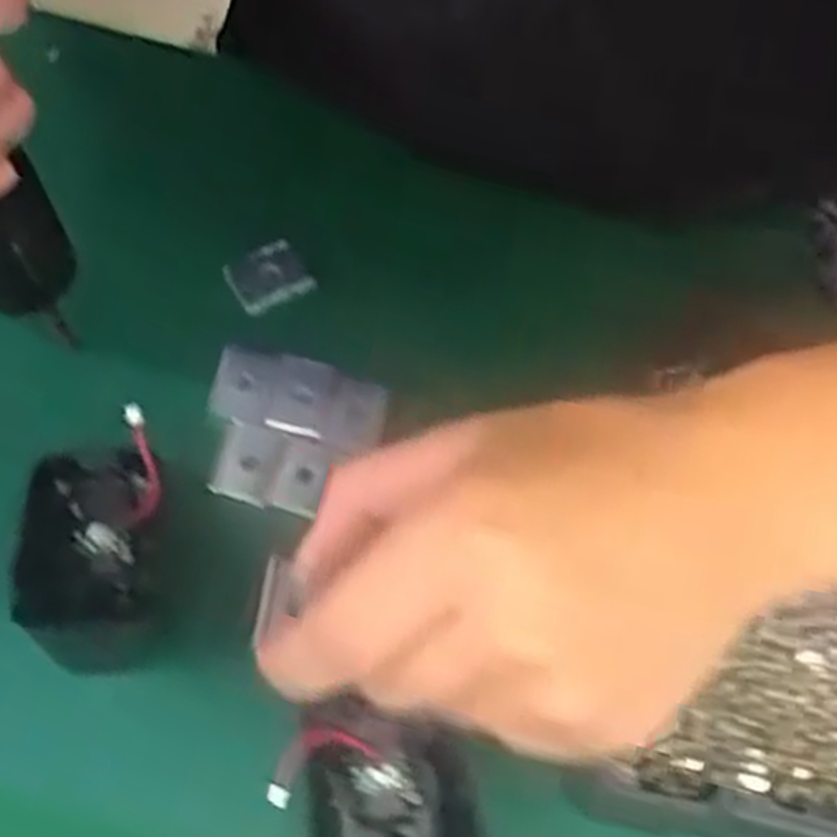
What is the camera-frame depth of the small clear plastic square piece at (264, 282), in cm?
44.1
